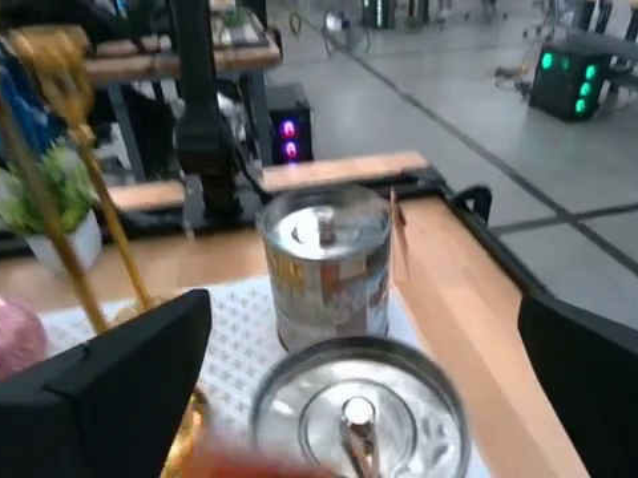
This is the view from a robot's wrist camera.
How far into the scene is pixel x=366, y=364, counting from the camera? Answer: Maybe 16.4 cm.
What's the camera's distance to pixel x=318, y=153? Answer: It's about 286.3 cm away.
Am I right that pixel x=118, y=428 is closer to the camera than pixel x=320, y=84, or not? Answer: Yep
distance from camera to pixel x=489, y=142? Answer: Roughly 297.8 cm from the viewpoint.
